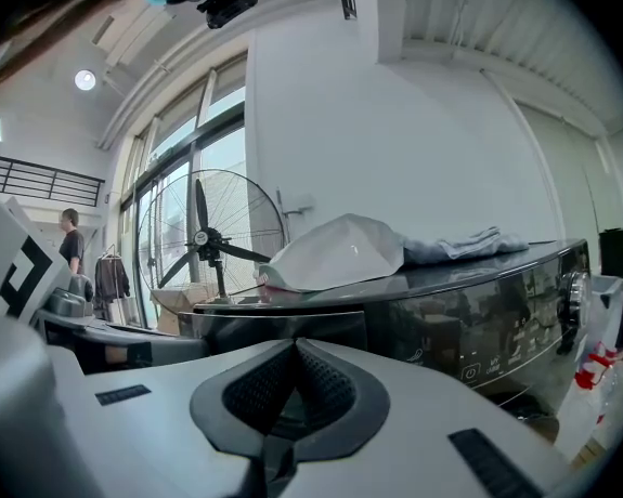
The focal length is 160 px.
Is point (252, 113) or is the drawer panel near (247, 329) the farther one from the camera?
The farther one is point (252, 113).
